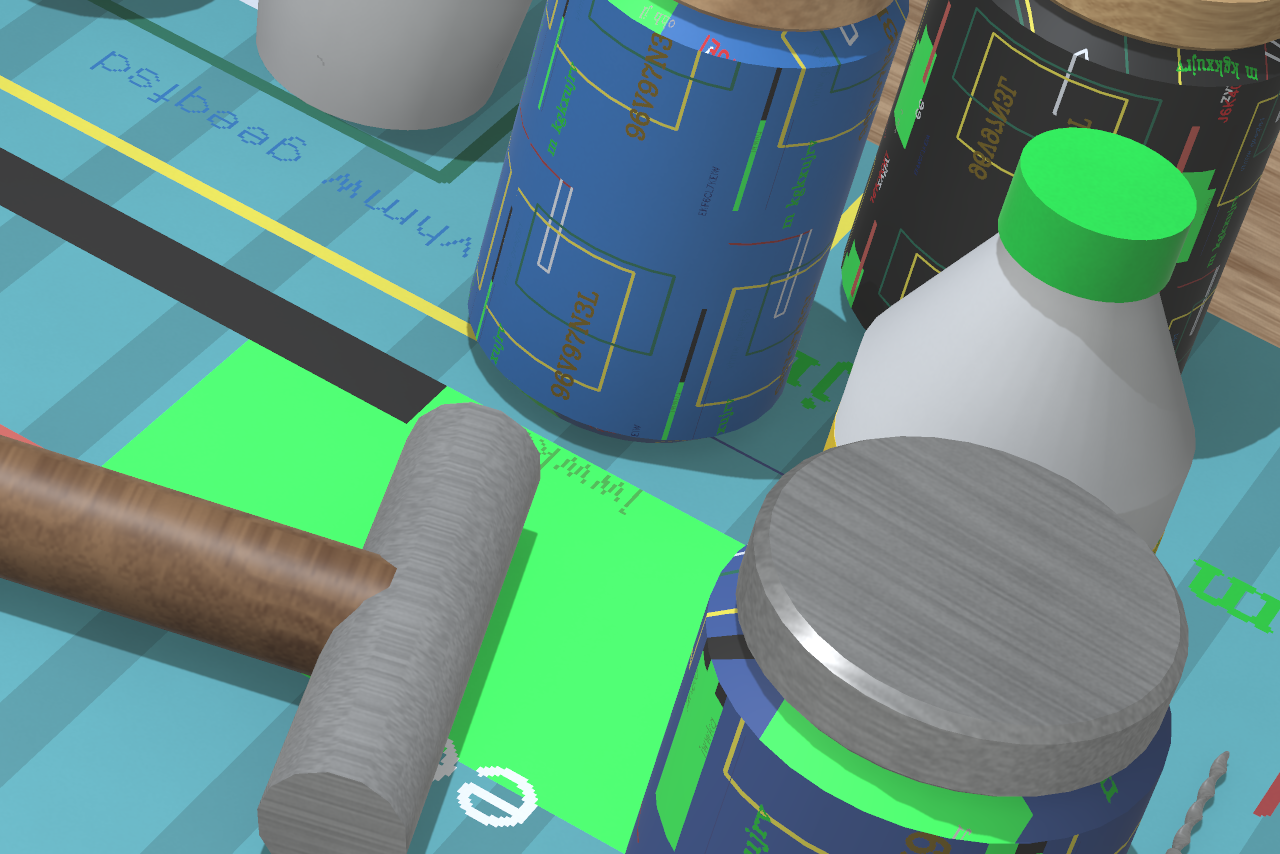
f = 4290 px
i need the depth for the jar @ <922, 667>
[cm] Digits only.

64.3

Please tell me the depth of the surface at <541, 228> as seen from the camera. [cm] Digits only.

84.1

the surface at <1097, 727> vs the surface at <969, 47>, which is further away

surface at <969, 47>

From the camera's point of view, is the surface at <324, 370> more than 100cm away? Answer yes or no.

no

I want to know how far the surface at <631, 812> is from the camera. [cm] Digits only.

78.3

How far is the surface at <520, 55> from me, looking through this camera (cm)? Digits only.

96.4

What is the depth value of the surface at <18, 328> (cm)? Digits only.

84.8

